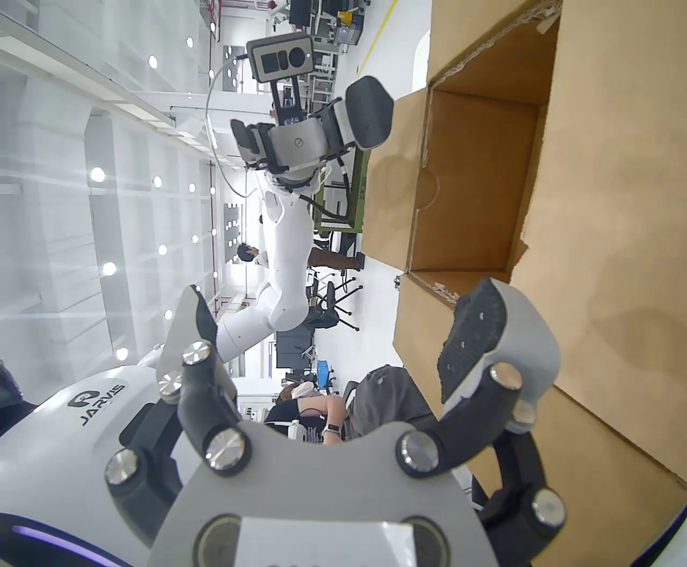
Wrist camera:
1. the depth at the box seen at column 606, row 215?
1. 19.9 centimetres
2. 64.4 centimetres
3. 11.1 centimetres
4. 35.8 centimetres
3. 11.1 centimetres
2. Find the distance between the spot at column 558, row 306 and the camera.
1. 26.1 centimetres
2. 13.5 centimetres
2. 13.5 centimetres
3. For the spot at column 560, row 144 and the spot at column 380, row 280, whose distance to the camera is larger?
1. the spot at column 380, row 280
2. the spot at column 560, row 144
1. the spot at column 380, row 280
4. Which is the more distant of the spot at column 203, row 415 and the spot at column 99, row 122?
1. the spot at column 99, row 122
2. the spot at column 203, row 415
1. the spot at column 99, row 122
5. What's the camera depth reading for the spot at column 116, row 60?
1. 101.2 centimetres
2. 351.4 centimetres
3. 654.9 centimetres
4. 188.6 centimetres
2. 351.4 centimetres
